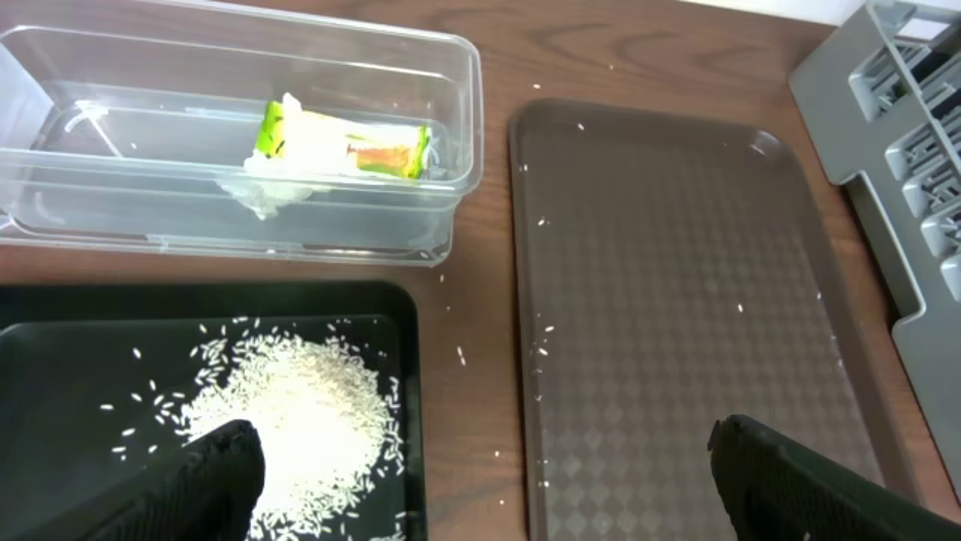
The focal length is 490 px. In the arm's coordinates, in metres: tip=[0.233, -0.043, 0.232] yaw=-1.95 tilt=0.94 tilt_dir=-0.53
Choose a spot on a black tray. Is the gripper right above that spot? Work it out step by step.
Black tray: pixel (75, 328)
Going straight down, the gripper lands at: (402, 492)
Error right in the image: about -0.218 m
Error up in the image: about 0.092 m
Image right, in the arm's axes = (cos(yaw), sin(yaw)) = (cos(-1.95), sin(-1.95)) = (-0.370, -0.929)
Image up, in the arm's axes = (-sin(yaw), cos(yaw)) = (0.929, -0.370)
Move = error right * image right + error up * image up = -0.218 * (-0.370, -0.929) + 0.092 * (0.929, -0.370) = (0.166, 0.168) m
Target = tip + move = (0.233, -0.043) + (0.166, 0.168) = (0.399, 0.125) m
Distance to move = sqrt(0.166^2 + 0.168^2) = 0.236 m
Lined up (within 0.02 m)? 0.236 >= 0.02, so no
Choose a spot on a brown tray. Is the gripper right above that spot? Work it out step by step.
Brown tray: pixel (688, 328)
Going straight down, the gripper lands at: (402, 492)
Error right in the image: about 0.220 m
Error up in the image: about 0.125 m
Image right, in the arm's axes = (cos(yaw), sin(yaw)) = (cos(-1.95), sin(-1.95)) = (-0.370, -0.929)
Image up, in the arm's axes = (-sin(yaw), cos(yaw)) = (0.929, -0.370)
Move = error right * image right + error up * image up = 0.220 * (-0.370, -0.929) + 0.125 * (0.929, -0.370) = (0.035, -0.251) m
Target = tip + move = (0.233, -0.043) + (0.035, -0.251) = (0.268, -0.294) m
Distance to move = sqrt(0.035^2 + (-0.251)^2) = 0.253 m
Lined up (within 0.02 m)? 0.253 >= 0.02, so no
